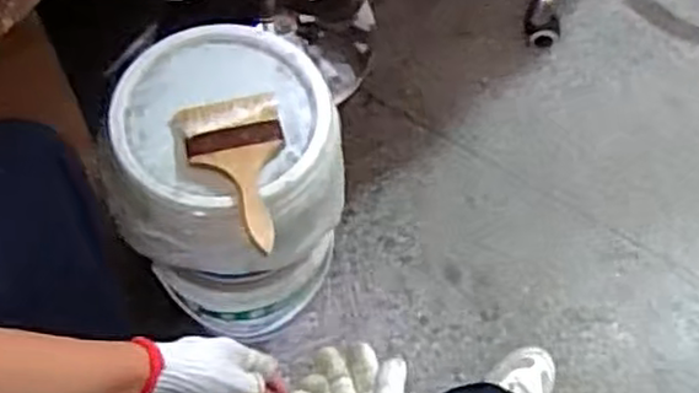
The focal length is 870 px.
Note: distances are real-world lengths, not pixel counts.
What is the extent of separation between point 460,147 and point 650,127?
1.106 feet

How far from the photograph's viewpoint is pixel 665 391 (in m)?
1.316

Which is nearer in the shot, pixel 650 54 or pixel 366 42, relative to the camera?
pixel 650 54

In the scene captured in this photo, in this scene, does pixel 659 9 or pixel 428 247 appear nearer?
pixel 428 247

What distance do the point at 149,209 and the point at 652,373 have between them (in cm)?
82.1

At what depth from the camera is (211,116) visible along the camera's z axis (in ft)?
3.137

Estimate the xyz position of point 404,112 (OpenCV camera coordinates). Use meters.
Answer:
(0.096, -0.146, 1.524)

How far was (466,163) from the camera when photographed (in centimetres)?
148.6

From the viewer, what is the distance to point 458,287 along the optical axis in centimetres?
138.3

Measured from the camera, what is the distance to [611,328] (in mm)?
1357

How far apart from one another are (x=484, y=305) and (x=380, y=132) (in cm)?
34.9

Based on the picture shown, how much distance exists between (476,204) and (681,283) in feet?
1.121

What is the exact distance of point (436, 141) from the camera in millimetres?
1507

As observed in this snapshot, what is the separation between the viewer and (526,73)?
156.9 cm

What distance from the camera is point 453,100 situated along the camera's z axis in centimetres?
153.7

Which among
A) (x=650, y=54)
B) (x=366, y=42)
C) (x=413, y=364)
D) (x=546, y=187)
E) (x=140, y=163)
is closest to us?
(x=140, y=163)

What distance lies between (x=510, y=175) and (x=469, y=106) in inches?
5.83

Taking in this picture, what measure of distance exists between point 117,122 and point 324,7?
33.27 inches

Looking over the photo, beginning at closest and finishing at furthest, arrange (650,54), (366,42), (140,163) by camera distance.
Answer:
(140,163) → (650,54) → (366,42)

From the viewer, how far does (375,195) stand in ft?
4.772

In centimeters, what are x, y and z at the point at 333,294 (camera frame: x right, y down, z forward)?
(-2.5, 15.2, 135.5)

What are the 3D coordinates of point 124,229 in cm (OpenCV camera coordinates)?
(-26.2, 3.8, 100.4)

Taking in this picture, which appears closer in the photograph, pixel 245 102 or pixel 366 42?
pixel 245 102
